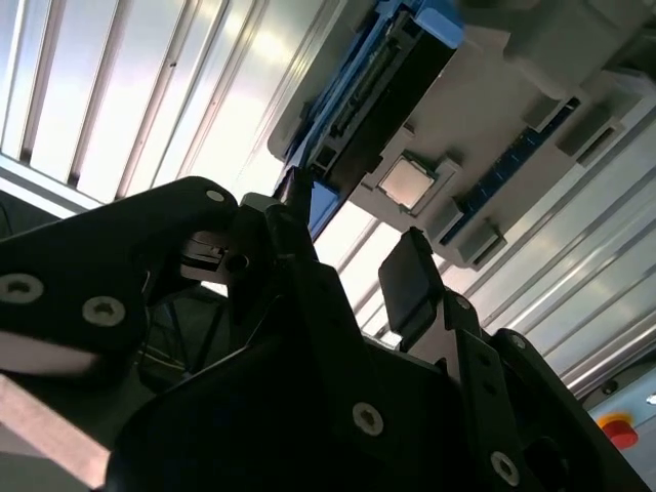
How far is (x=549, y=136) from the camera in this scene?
0.897 feet

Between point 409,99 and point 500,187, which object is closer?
point 409,99

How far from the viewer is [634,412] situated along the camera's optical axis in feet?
1.324

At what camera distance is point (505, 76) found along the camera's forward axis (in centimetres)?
27.9

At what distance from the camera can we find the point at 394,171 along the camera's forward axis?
1.027 feet

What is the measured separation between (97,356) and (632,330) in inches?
19.33

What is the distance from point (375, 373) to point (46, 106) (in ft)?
1.159

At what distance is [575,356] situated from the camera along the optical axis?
426 mm

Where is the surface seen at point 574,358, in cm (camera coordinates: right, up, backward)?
(26.4, -12.3, -42.8)

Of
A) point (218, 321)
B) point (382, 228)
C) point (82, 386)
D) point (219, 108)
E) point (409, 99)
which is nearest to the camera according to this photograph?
point (82, 386)

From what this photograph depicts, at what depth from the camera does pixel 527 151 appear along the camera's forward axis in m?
0.285

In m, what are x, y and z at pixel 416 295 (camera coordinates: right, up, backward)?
(0.029, -0.017, -0.132)

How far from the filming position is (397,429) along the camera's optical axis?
0.067 m

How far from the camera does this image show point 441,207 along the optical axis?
1.086ft

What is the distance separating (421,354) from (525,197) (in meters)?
0.259

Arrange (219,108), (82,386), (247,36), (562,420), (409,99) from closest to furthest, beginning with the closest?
(82,386)
(562,420)
(409,99)
(247,36)
(219,108)

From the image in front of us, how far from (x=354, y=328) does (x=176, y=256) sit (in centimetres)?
4.7

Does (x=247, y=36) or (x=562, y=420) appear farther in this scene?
(x=247, y=36)

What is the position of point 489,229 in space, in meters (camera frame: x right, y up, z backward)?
(0.132, 0.011, -0.327)

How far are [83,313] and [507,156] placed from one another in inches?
11.95

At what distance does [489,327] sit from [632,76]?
0.250 meters

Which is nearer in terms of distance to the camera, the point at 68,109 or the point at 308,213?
the point at 308,213

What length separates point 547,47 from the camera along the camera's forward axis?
0.481ft
